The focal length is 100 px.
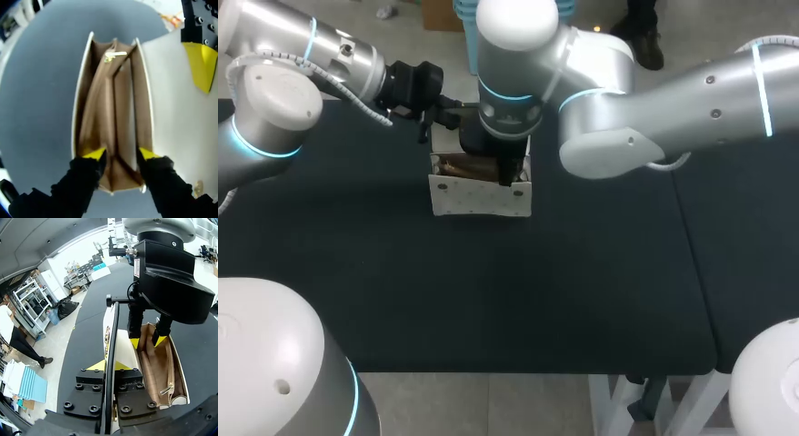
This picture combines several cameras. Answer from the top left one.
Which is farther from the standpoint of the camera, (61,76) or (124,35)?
(124,35)

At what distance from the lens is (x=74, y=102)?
19.1cm

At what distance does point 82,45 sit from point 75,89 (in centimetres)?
12.3

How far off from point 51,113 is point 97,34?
242mm

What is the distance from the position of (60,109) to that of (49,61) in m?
0.127

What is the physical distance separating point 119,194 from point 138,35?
50.1 cm

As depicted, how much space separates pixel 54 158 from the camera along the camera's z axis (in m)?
0.167

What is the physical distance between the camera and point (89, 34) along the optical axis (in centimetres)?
21.4

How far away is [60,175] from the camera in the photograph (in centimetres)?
16.3

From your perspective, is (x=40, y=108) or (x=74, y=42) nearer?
(x=40, y=108)

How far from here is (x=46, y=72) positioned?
181mm

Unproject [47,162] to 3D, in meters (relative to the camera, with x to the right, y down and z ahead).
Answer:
(-0.145, 0.117, 0.160)

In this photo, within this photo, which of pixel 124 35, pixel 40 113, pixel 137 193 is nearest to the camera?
pixel 40 113

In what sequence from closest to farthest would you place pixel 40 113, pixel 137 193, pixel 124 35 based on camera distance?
pixel 40 113 → pixel 137 193 → pixel 124 35

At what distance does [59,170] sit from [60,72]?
0.218 metres

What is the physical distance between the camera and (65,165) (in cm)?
17.0

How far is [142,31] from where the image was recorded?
0.265m

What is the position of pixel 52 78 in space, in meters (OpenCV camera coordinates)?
(-0.130, -0.069, 0.184)

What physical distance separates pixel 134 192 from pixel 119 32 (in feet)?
1.624

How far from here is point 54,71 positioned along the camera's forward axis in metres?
0.186

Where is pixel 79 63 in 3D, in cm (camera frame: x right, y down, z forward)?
(-7.2, -10.4, 20.1)

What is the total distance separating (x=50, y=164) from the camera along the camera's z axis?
162mm
